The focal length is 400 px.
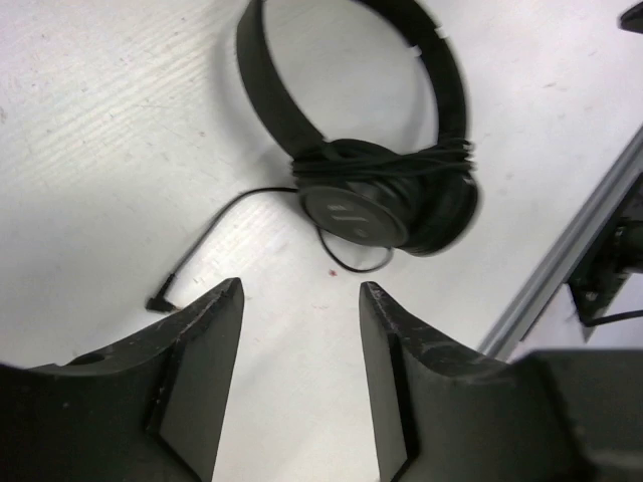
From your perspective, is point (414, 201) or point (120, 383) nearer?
point (120, 383)

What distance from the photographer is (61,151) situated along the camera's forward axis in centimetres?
18.4

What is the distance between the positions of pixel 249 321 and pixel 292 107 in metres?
0.130

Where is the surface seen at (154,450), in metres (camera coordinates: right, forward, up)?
(-0.029, 0.071, -0.037)

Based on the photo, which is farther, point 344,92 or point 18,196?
point 344,92

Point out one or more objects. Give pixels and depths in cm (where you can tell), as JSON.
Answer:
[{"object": "thin black cable", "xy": [382, 162]}, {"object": "plug", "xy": [156, 304], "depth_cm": 21.3}]

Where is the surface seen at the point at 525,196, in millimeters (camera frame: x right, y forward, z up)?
(203, 375, 46)

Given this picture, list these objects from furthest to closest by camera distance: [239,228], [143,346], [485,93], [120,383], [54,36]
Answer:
[485,93]
[239,228]
[54,36]
[143,346]
[120,383]

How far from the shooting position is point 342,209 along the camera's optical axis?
22.1cm

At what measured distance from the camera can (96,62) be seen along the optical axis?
7.34 inches

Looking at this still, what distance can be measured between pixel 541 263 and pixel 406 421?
40.2cm

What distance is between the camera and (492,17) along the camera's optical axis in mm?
321

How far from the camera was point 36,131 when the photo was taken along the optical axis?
178mm

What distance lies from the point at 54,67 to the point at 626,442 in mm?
227

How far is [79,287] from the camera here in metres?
0.195

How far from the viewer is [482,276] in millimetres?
357

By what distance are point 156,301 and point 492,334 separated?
311 millimetres

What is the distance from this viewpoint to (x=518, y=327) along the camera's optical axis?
399 mm
